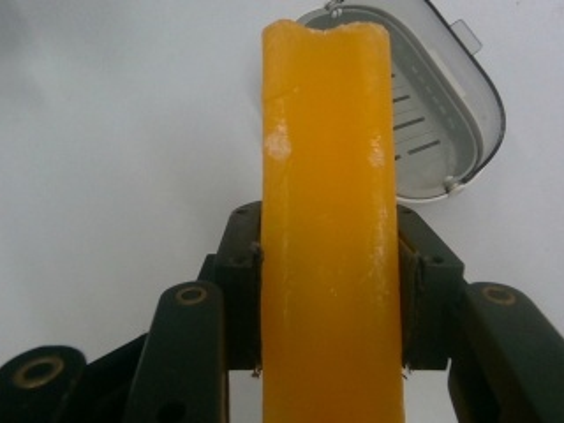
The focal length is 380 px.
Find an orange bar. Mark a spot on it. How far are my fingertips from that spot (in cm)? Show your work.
Where the fingertips would meet: at (318, 233), depth ≈ 11.2 cm
Orange bar: at (328, 224), depth ≈ 8.1 cm
Forward = object depth - fingertip depth = 8.1 - 11.2 = -3.1 cm
Right of the fingertips ≈ 0.0 cm
Down from the fingertips ≈ -0.4 cm
Total distance = sqrt(forward^2 + right^2 + down^2) = sqrt((-3.1)^2 + 0.0^2 + (-0.4)^2) = 3.1 cm
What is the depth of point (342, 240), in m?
0.08
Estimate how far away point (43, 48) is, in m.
0.26
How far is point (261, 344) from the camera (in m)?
0.08
